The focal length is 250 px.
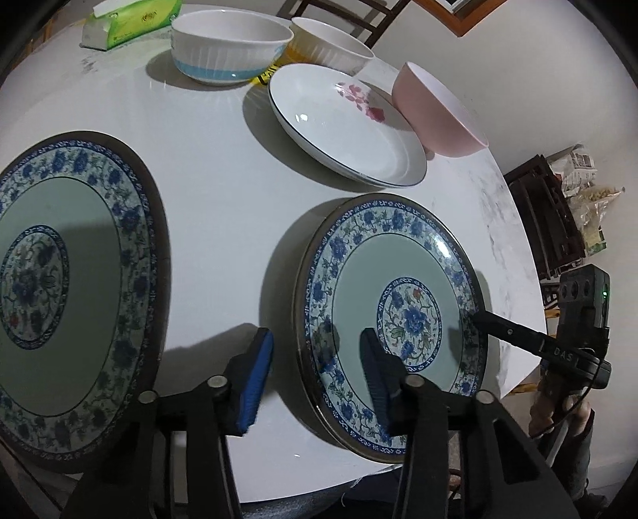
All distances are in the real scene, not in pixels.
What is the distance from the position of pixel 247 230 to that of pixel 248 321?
0.177ft

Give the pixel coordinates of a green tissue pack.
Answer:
[127,20]

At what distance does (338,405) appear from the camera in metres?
0.118

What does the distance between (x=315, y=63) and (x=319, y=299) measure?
0.256m

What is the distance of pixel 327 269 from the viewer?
0.143 meters

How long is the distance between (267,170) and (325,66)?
6.65 inches

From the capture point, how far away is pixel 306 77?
19.4 centimetres

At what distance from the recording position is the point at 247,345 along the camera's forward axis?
0.122m

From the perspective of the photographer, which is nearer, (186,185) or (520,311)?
(186,185)

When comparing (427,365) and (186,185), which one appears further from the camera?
(427,365)

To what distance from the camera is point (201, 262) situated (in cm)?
12.4

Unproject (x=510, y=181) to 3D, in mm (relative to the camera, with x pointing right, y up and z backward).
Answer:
(1728, 806, -1584)

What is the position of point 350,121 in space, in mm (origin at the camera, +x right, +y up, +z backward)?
(35, 160, -227)

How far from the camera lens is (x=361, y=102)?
0.772 ft

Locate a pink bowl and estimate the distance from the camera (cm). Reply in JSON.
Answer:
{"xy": [438, 111], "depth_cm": 19.5}

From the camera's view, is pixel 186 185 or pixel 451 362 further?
pixel 451 362

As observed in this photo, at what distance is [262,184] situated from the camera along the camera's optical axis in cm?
15.7

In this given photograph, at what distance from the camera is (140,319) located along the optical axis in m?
0.089

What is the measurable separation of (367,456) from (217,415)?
9.4 cm
